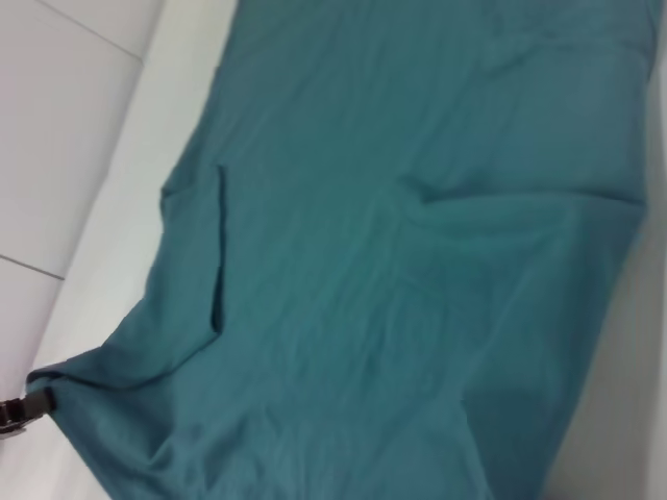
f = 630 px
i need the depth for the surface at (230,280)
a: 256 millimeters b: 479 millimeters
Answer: b
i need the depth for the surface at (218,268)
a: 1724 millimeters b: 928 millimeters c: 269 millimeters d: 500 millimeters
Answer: d
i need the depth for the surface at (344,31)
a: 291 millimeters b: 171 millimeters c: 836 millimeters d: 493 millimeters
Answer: d
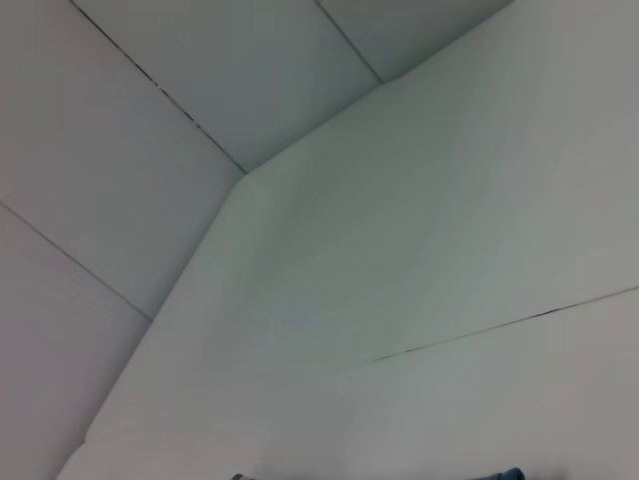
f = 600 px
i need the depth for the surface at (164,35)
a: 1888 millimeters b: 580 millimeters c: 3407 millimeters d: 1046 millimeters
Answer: d
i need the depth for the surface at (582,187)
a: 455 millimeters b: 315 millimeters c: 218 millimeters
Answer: a
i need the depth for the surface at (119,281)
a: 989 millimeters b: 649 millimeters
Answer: a
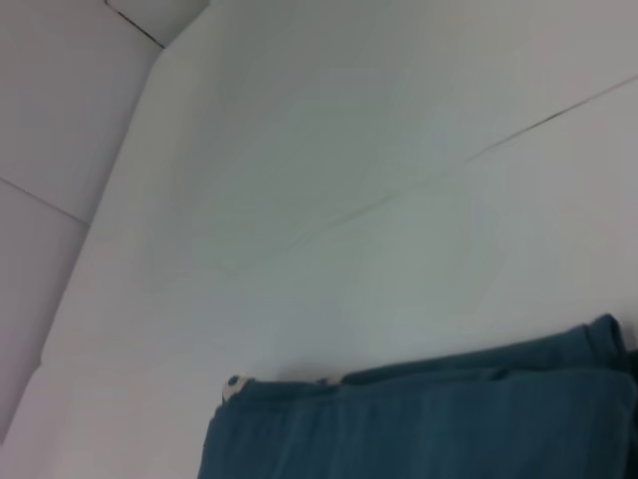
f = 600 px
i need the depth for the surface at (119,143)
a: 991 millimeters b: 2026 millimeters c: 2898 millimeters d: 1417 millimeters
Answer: a
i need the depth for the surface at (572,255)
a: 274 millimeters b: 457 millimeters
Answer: a
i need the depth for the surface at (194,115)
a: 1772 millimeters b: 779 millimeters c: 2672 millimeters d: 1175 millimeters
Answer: b
